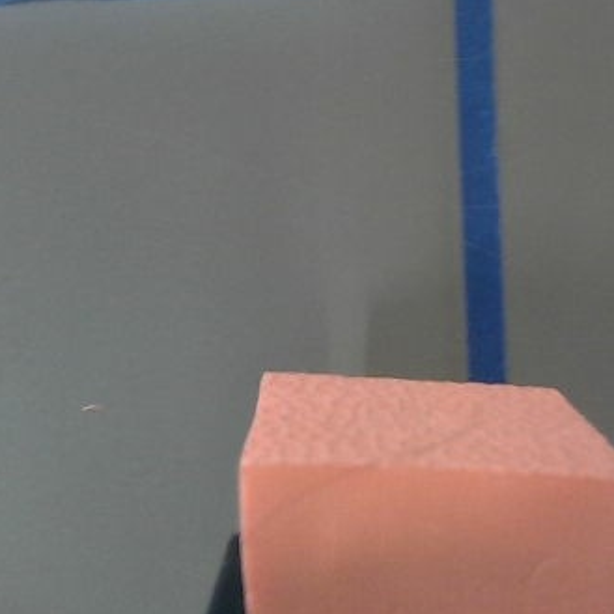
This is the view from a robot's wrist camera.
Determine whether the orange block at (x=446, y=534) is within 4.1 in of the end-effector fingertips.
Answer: Yes
